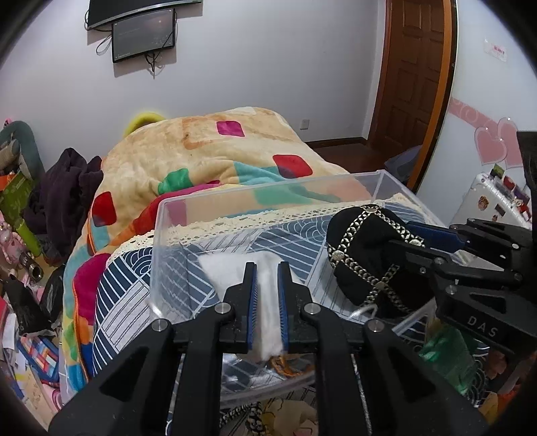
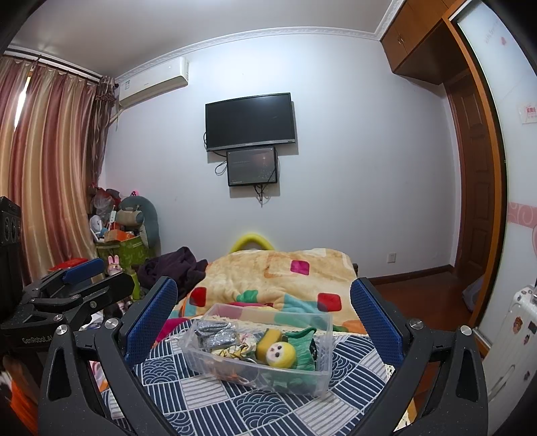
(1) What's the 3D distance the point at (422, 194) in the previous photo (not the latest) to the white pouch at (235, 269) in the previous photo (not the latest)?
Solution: ~1415 mm
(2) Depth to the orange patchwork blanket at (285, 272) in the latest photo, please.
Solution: ~859 mm
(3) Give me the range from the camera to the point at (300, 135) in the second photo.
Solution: ~1547 mm
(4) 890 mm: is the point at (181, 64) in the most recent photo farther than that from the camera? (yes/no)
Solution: yes
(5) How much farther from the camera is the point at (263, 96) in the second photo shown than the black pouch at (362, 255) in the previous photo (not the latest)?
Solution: 1312 mm
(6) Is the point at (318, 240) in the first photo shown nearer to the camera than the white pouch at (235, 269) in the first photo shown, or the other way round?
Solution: the white pouch at (235, 269) in the first photo shown
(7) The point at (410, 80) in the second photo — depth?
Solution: ~1287 mm
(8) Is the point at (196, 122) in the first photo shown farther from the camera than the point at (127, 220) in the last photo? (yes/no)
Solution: no
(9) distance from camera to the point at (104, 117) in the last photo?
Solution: ~1563 mm
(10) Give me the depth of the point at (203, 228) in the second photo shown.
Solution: ~1776 mm
